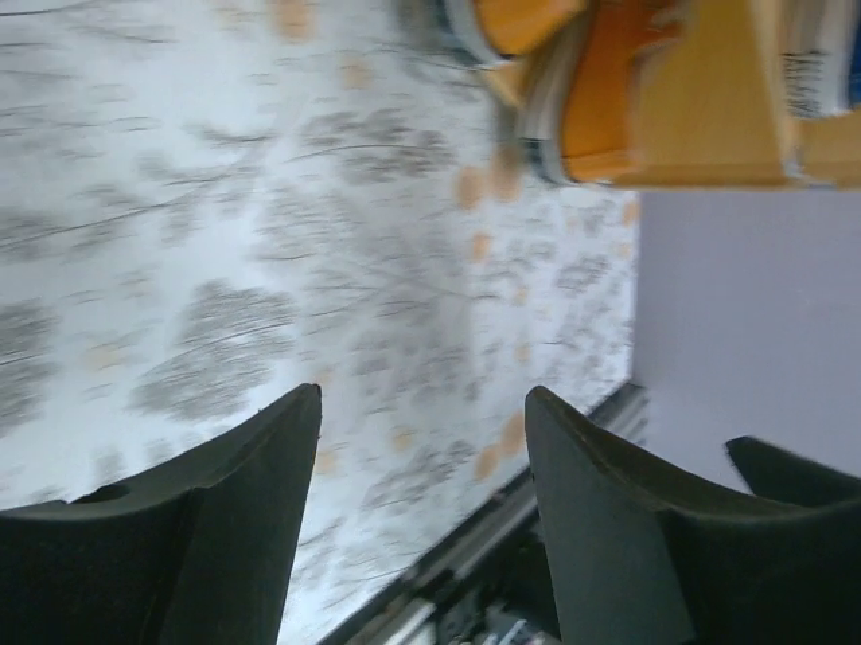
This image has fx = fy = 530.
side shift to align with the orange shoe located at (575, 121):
8.6 centimeters right
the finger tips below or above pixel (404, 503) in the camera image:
above
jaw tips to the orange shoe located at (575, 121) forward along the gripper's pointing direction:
20.4 centimeters
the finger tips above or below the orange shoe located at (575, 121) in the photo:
below
